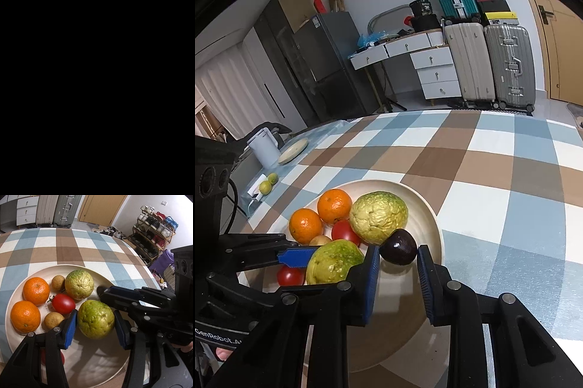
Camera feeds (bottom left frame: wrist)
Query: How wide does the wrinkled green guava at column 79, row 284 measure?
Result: 4.3 cm
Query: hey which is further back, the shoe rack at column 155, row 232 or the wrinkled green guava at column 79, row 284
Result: The shoe rack
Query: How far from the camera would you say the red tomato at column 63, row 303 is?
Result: 11.1 cm
